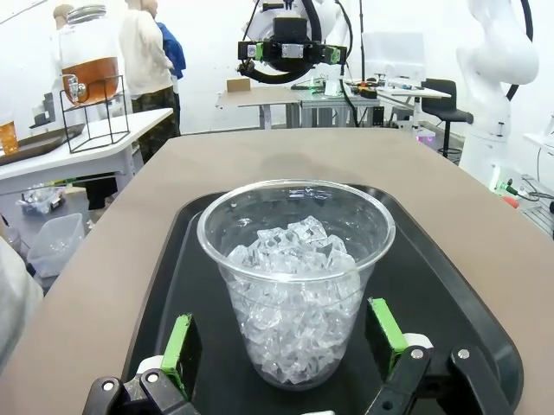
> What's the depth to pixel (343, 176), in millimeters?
456 mm
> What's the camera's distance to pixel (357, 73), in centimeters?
269.1 cm
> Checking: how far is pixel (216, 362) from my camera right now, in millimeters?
196 mm
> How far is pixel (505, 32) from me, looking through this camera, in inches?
16.9 in
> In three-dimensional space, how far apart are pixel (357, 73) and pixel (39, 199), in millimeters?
3171 mm
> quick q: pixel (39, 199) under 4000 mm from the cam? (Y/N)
Y
